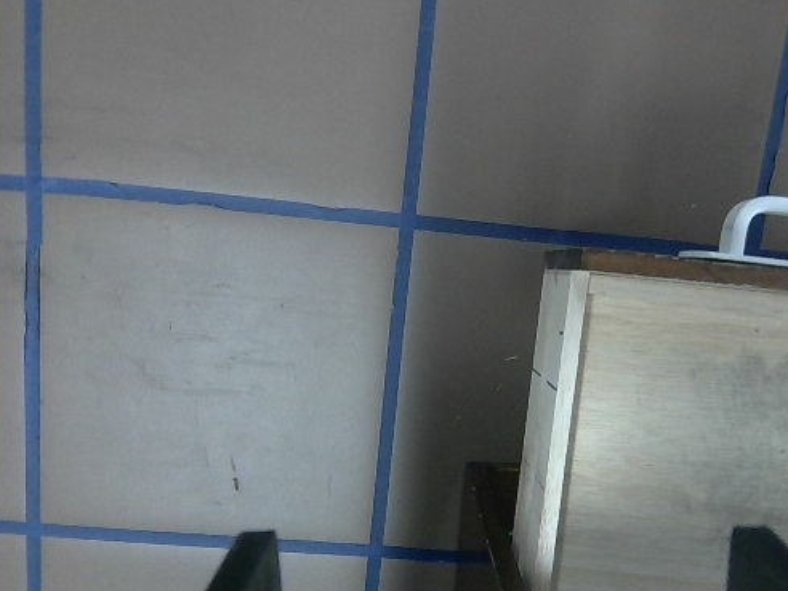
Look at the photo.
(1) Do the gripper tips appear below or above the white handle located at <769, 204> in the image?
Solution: Below
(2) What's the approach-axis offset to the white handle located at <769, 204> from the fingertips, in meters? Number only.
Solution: 0.219
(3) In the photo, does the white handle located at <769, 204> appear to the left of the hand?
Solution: No
